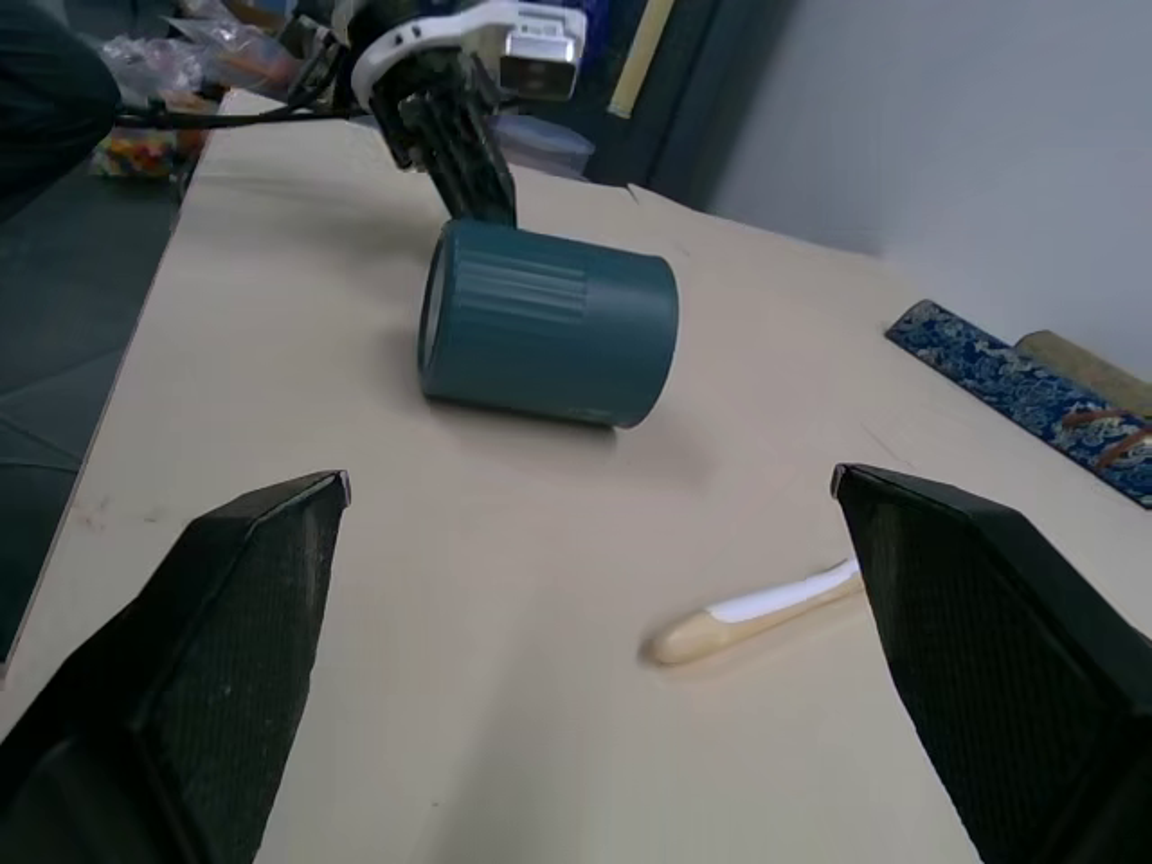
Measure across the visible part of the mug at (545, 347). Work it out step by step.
Real size: about 7.6 cm
Edges: (534, 417), (563, 239)
Size in pixels = sqrt((563 - 534)^2 + (417 - 239)^2) = 180 px
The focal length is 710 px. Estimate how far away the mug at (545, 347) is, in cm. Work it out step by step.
Distance from the camera = focal length * real size / size in pixels = 710 * 7.6 / 180 = 30.0 cm
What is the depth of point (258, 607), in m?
0.072
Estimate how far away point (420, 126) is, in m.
0.345
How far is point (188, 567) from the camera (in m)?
0.067
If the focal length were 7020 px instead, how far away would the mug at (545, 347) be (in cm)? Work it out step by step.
Distance from the camera = focal length * real size / size in pixels = 7020 * 7.6 / 180 = 296.4 cm
